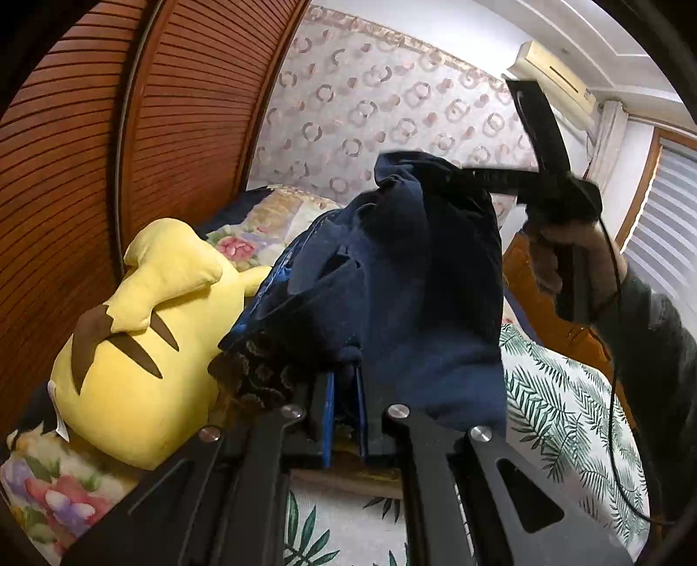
* **Euclidean distance the dark patterned cloth near x=257, y=375 to the surface at x=442, y=176:** 17.5 cm
* **Euclidean distance the yellow plush toy near x=144, y=331 to the dark navy fleece garment near x=405, y=279:** 28.9 cm
* **Euclidean distance the surface at x=507, y=295 to the surface at x=144, y=126:** 164.0 cm
